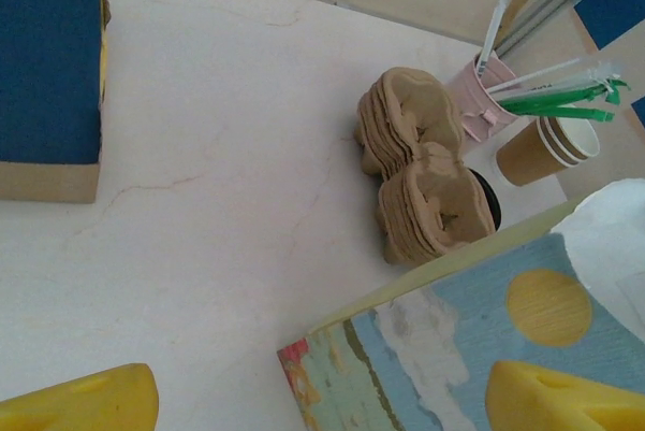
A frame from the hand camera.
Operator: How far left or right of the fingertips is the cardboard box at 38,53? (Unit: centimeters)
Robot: Close to 20.7 cm left.
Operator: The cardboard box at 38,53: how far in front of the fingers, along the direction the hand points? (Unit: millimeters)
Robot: 262 mm from the fingertips.
